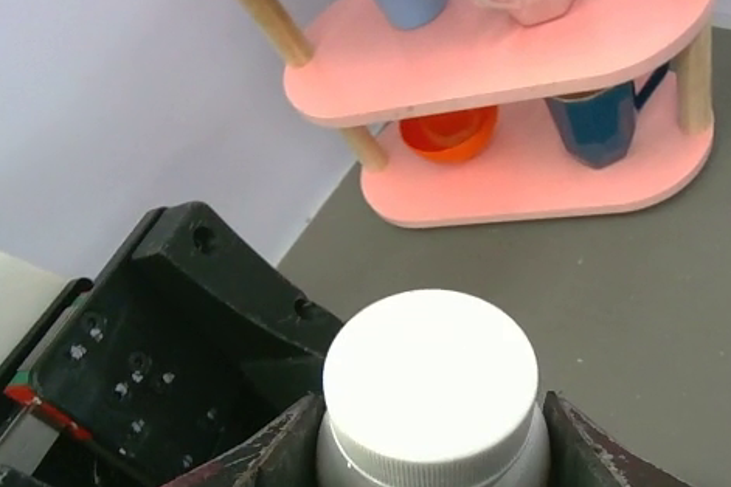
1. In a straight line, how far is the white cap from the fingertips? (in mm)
41 millimetres.
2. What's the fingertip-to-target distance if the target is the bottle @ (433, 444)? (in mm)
48 millimetres.
